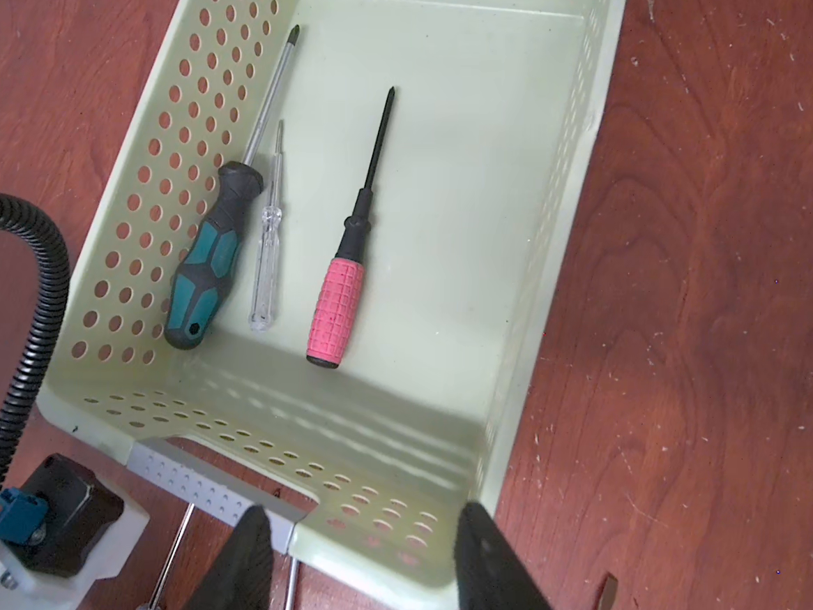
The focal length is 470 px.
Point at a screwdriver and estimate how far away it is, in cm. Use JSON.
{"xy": [341, 292], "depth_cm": 25.4}
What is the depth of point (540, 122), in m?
0.27
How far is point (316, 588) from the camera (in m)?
0.24
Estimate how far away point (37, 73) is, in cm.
39.6
